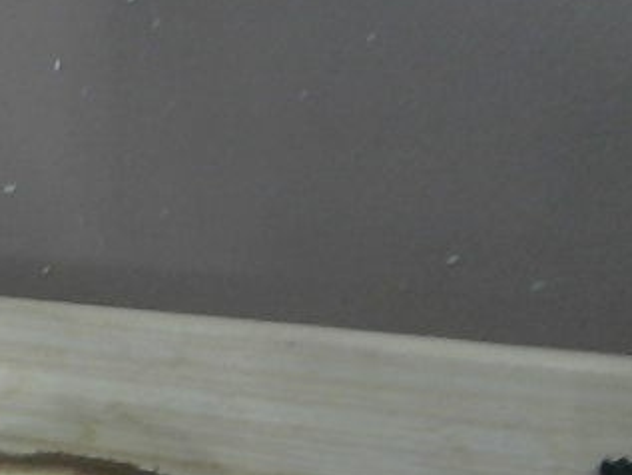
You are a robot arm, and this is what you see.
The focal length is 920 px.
1. What depth does the camera see point (415, 228) at?
A) 26.0 cm B) 15.2 cm
A
2. Depth estimate for point (411, 458), please.
A) 52.4 cm B) 24.1 cm
B
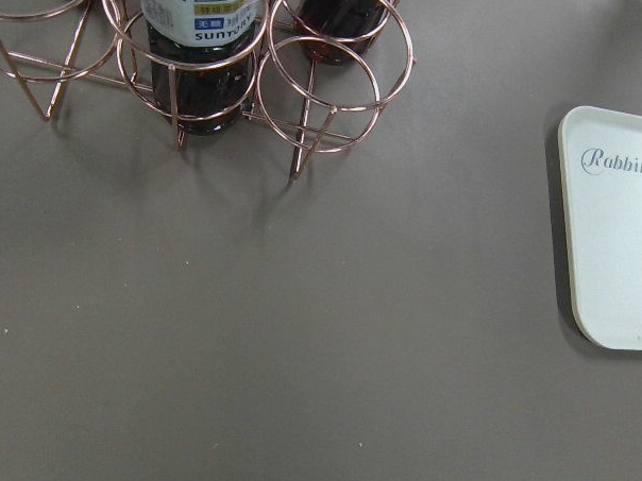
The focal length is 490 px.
3. What depth does the camera see point (494, 399) at?
A) 38.2 cm B) 74.8 cm C) 146.6 cm D) 19.5 cm
A
4. Depth estimate for point (571, 280), please.
A) 82.2 cm B) 42.0 cm
B
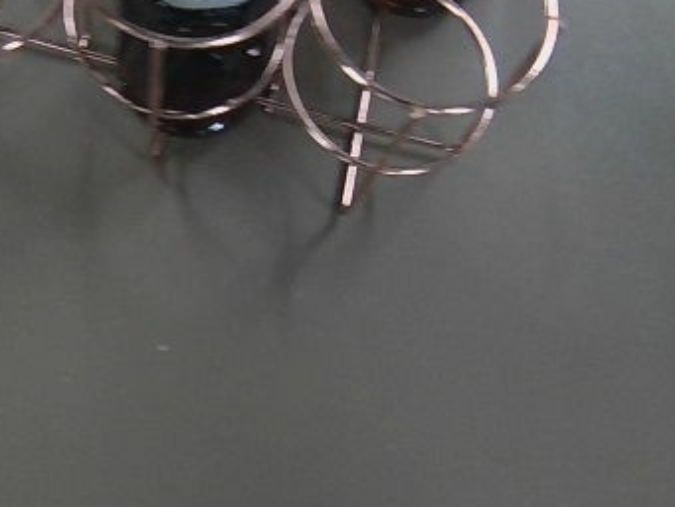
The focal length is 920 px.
5. What depth does the camera see point (159, 236) at?
A) 12.5 cm B) 39.0 cm C) 22.1 cm
B
6. Depth estimate for point (171, 105), please.
A) 24.9 cm B) 37.8 cm
B
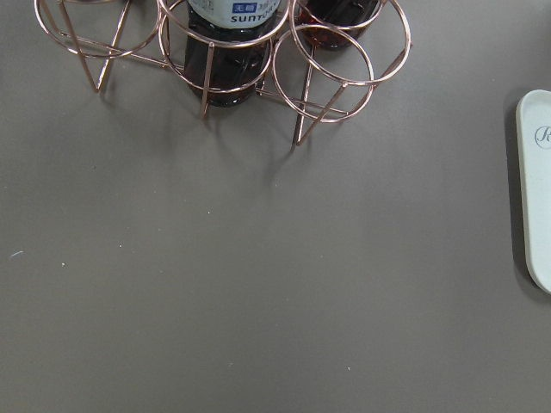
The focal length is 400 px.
7. What depth does the camera see point (280, 166) at?
A) 36.2 cm B) 51.6 cm
A
8. Depth estimate for point (62, 124), please.
A) 32.5 cm B) 51.1 cm
A
